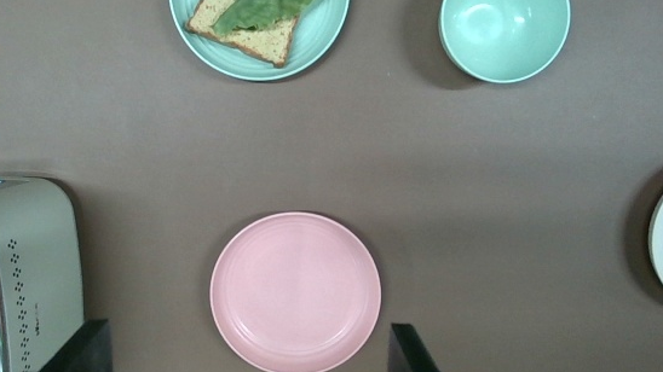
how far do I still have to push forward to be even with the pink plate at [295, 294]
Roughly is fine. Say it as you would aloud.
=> Thirty-nine centimetres
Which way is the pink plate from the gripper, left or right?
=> Right
